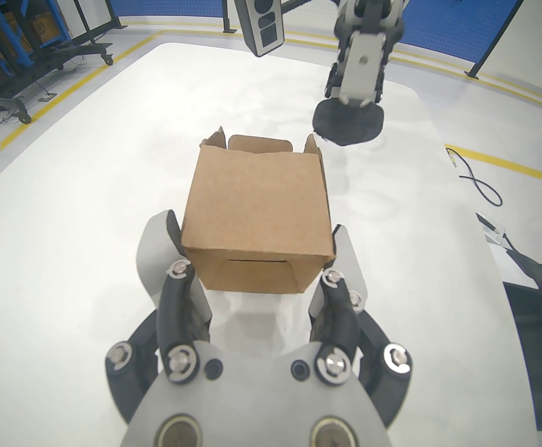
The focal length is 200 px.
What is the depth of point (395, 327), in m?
0.161
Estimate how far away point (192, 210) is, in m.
0.105
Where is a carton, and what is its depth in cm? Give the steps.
Position in the image: (258, 196)
Edges: (184, 214), (329, 214)
Size in pixels = 329 − 184 = 145 px
True size ≈ 7.6 cm
Depth = focal length × true size / size in pixels = 200 × 7.6 / 145 = 10.5 cm
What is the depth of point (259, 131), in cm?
29.1
